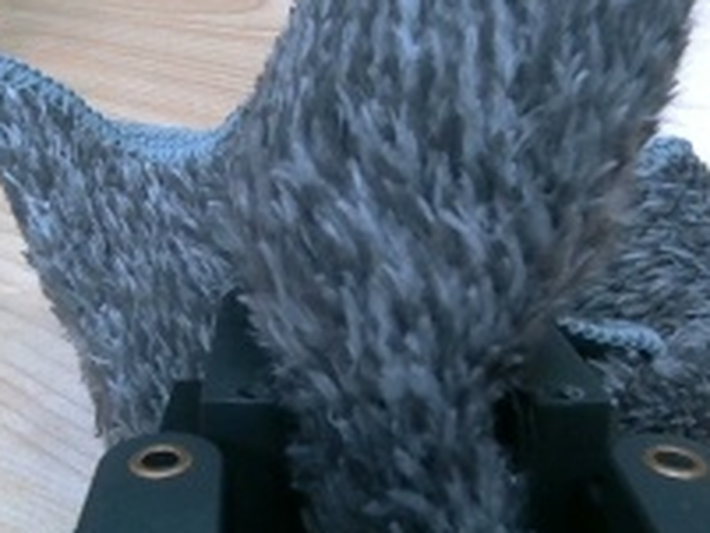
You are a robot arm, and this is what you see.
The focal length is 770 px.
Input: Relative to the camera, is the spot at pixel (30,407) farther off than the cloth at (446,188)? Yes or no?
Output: Yes.
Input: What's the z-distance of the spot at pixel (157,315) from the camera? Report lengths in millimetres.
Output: Approximately 116 mm.
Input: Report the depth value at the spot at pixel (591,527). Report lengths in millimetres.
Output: Approximately 74 mm.
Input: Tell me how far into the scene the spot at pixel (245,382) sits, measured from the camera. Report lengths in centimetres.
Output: Approximately 7.8 cm.
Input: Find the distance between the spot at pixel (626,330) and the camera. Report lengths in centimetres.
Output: Approximately 11.2 cm.
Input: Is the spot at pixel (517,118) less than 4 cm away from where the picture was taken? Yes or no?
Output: No.
